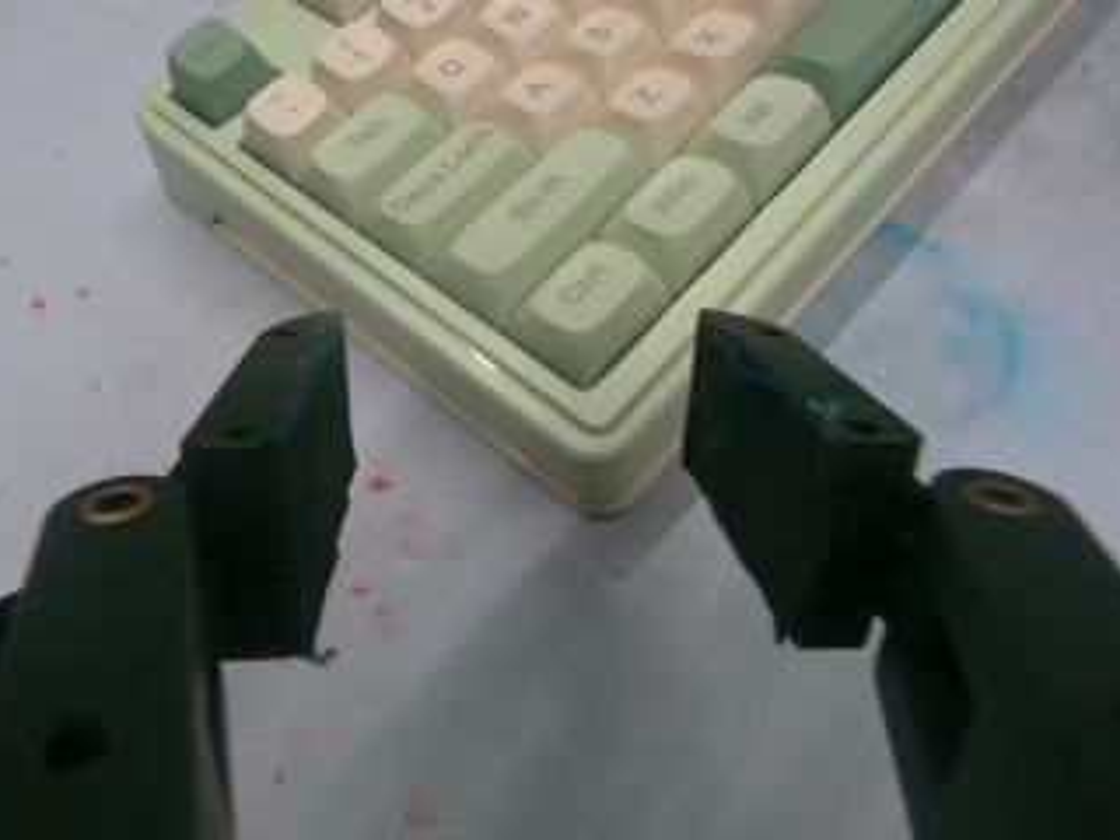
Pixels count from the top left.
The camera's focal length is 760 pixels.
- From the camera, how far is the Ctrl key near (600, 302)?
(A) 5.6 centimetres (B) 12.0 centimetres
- (B)
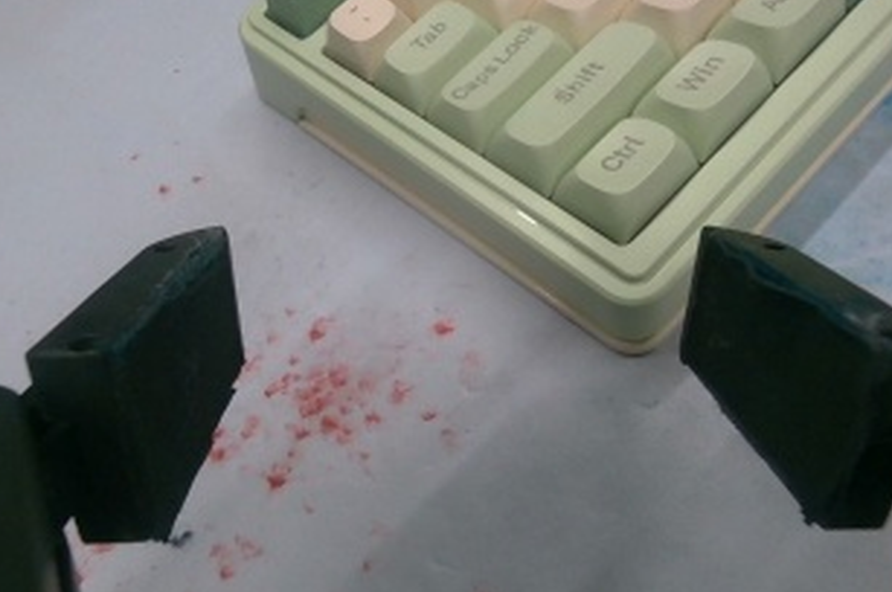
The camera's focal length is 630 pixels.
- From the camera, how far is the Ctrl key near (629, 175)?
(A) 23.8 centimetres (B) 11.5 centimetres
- (B)
